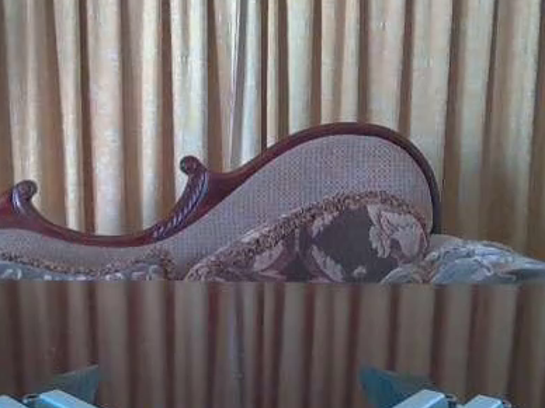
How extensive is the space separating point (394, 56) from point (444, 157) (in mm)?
470

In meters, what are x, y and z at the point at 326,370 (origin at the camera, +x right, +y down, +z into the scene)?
(0.038, 0.119, 0.389)

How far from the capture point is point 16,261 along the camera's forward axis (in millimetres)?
1560

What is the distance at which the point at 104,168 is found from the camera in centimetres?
229.5

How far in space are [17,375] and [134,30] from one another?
7.041ft

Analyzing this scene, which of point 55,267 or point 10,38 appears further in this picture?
point 10,38

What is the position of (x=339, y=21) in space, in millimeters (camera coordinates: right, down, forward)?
(266, -747, 2378)

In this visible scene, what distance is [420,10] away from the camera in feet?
7.864

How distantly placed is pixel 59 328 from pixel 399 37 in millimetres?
2196

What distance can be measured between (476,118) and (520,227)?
0.493 m

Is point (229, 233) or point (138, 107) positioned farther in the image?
point (138, 107)

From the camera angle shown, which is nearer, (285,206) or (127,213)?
(285,206)

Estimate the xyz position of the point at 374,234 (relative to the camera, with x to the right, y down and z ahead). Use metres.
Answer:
(0.276, 0.088, 1.557)

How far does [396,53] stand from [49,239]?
1572 mm

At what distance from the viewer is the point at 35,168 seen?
2274 mm

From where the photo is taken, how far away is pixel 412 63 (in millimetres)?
2414

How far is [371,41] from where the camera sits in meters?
2.399

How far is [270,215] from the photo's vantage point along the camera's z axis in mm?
1745

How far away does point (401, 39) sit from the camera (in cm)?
238.8

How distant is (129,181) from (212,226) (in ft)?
2.308

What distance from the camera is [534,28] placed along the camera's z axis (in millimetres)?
2403
